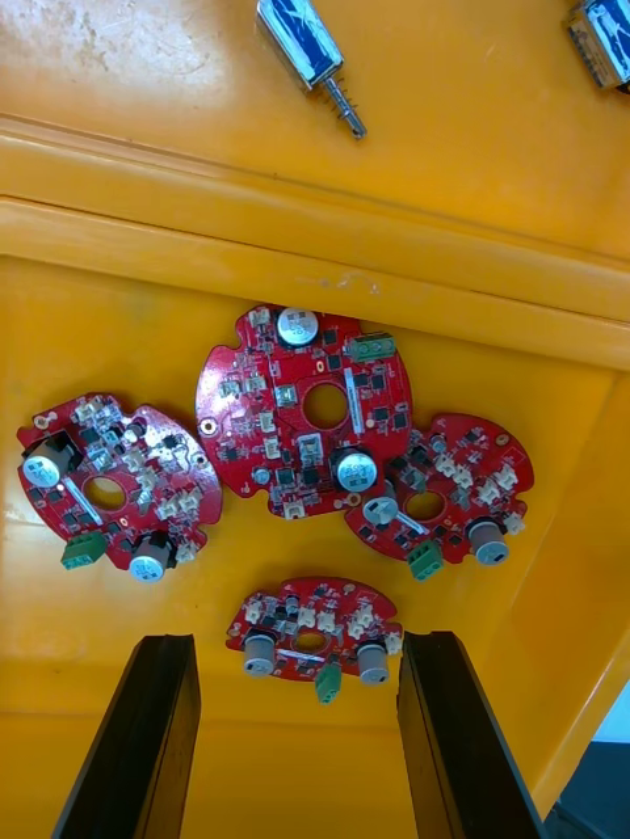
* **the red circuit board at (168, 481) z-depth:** 9.0 inches.
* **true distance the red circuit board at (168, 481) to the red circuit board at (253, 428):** 1.9 inches.
